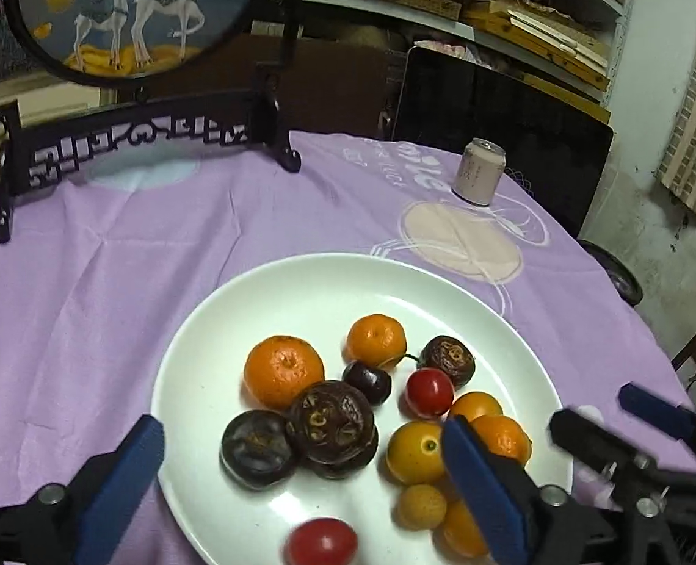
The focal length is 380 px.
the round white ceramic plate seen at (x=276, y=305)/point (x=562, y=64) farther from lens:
Point (x=562, y=64).
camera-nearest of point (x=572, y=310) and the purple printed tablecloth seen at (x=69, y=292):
The purple printed tablecloth seen at (x=69, y=292).
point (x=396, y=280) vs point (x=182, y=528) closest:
Point (x=182, y=528).
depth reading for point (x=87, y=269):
254 mm.
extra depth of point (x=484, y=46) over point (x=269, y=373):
895 mm.
